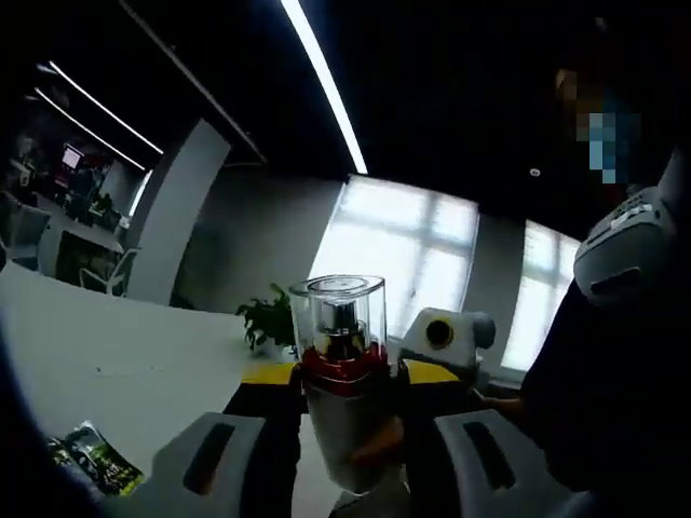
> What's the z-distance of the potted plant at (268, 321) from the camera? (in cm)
99.8 cm
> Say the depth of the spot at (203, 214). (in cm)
337.9 cm
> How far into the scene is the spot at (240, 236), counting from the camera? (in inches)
120.1 in
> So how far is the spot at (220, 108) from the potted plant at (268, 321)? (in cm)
262.6 cm
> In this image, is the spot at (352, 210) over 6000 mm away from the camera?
no
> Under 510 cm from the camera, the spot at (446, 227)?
yes
